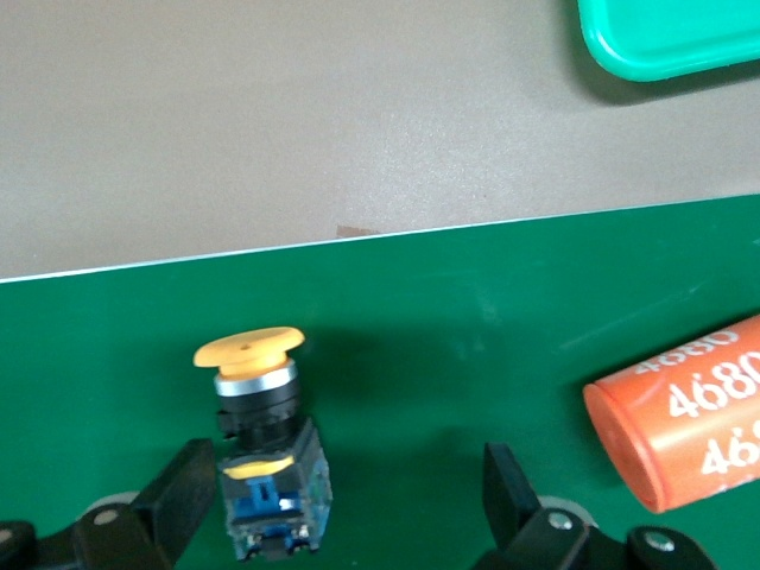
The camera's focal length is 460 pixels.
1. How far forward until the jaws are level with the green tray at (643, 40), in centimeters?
9.1 cm
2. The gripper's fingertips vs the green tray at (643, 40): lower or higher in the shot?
lower
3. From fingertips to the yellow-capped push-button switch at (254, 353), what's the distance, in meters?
0.050 m
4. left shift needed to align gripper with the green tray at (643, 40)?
nope
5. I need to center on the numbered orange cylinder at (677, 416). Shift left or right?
right
